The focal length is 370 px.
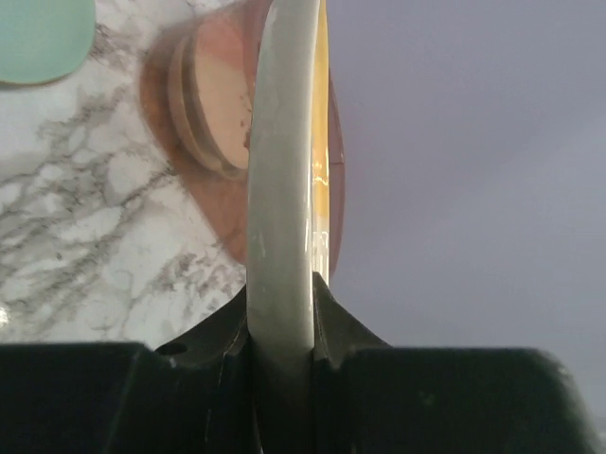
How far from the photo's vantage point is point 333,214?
2.307 feet

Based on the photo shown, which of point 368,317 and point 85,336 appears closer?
point 85,336

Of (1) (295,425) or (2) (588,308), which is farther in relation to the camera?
(2) (588,308)

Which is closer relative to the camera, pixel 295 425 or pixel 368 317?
pixel 295 425

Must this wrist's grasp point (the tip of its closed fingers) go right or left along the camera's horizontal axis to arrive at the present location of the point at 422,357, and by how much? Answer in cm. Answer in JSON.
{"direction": "right", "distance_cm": 1.7}

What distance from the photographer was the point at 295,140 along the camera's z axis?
0.091 m

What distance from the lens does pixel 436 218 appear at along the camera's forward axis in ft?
2.431

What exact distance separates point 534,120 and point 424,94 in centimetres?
19.6

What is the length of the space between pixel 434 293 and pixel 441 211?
7.03 inches

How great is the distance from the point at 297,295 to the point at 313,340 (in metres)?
0.011

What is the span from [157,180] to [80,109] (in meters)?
0.118

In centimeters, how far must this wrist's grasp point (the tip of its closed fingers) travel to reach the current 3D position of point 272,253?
6.4

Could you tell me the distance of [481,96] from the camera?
66.4 centimetres

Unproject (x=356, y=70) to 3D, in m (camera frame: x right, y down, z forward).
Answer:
(0.099, -0.312, 0.715)

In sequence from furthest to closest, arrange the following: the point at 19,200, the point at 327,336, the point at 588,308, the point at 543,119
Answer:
the point at 588,308 → the point at 543,119 → the point at 19,200 → the point at 327,336

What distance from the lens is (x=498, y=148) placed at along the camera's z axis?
0.676 meters

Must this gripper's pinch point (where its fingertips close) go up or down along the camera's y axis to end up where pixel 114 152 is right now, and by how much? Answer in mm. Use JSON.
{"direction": "up", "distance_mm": 100}

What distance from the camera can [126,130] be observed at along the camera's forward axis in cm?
39.8

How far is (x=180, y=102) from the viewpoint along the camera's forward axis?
1.415 feet

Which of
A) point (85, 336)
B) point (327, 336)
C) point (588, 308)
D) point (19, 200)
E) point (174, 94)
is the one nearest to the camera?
point (327, 336)

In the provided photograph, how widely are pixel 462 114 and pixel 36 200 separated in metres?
0.664

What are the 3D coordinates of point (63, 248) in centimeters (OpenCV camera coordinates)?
(-21.2, 1.5, 32.2)

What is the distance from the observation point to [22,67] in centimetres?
28.2

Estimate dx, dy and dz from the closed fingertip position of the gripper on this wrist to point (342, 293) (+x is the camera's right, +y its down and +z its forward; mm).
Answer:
(90, 122, 694)

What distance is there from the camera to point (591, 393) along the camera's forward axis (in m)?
0.745

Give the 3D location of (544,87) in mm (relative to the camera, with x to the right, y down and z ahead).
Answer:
(412, -248, 631)

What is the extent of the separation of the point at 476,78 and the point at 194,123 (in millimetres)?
511
